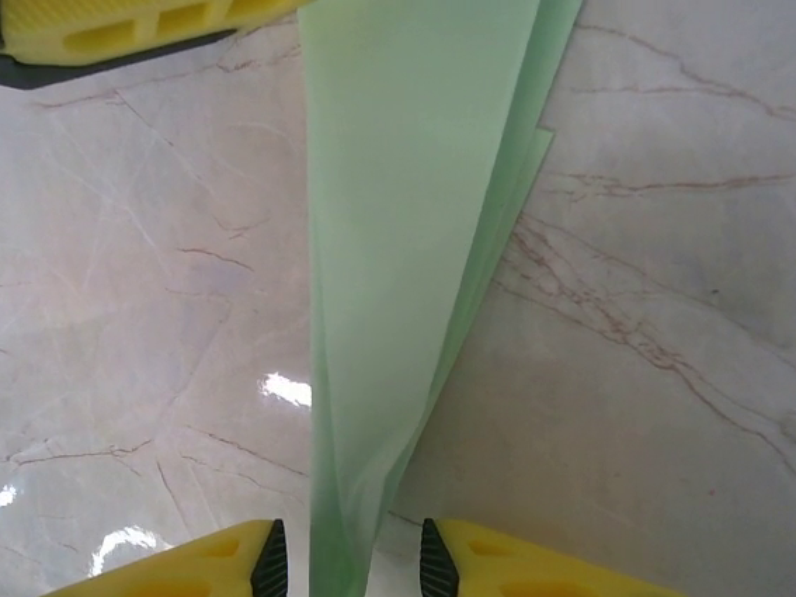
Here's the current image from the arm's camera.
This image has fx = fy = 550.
The TCP, moving up or down in the tool frame to center on the thin pale-green paper sheet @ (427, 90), needs to go 0.07 m up.
I need to move sideways to line up with the thin pale-green paper sheet, and the move is 0.01 m to the right.
